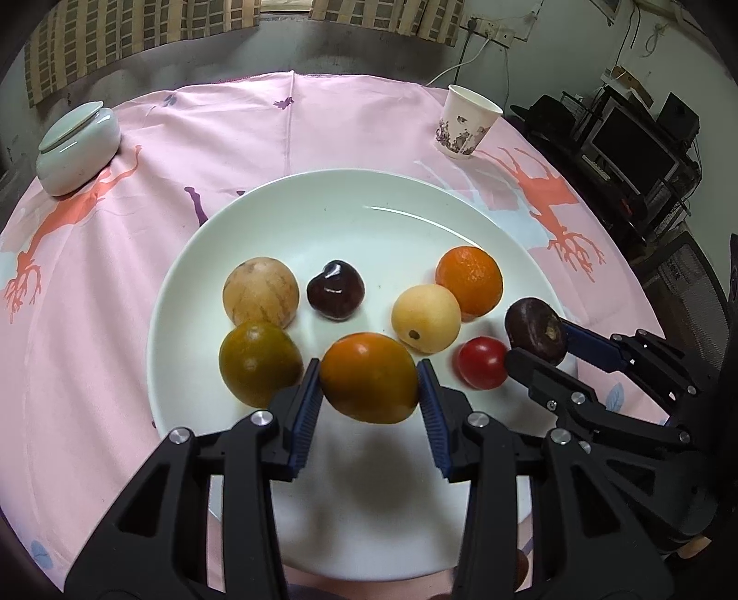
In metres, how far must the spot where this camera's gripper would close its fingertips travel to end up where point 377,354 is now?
0.033

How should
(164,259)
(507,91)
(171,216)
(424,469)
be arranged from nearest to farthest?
1. (424,469)
2. (164,259)
3. (171,216)
4. (507,91)

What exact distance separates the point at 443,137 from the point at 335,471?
35.2cm

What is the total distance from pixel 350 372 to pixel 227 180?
219 millimetres

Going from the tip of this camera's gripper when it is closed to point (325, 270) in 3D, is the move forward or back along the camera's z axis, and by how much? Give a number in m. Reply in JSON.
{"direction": "forward", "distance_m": 0.025}

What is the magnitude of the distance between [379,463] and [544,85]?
4.889ft

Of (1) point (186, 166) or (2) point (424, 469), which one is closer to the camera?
(2) point (424, 469)

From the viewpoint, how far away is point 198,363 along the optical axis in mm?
126

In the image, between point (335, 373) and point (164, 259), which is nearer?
point (335, 373)

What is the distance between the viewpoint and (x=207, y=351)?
13.3 centimetres

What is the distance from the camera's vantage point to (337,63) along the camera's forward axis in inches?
28.59

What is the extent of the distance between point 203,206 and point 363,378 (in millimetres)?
193

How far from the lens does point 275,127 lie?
28.2 centimetres

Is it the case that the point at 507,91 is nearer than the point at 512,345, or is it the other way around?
the point at 512,345

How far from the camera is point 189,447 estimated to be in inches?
2.25

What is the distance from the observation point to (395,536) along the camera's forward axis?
102mm

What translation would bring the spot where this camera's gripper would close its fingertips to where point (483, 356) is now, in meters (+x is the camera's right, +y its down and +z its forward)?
(0.062, 0.000, 0.012)

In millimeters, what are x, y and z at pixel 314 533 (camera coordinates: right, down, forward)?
(-25, 112, 95)

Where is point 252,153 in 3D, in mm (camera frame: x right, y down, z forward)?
(-120, -144, 251)

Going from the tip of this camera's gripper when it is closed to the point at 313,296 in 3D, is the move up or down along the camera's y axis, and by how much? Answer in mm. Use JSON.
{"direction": "up", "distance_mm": 33}

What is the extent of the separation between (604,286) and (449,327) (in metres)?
0.241

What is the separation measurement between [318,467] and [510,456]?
3.88 inches

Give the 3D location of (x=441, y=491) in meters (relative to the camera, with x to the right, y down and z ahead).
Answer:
(0.039, 0.106, 0.122)

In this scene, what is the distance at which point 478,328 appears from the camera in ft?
0.596

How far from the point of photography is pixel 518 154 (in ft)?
1.164

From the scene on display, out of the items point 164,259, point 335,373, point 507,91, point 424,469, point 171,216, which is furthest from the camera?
point 507,91

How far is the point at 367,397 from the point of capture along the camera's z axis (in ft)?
0.318
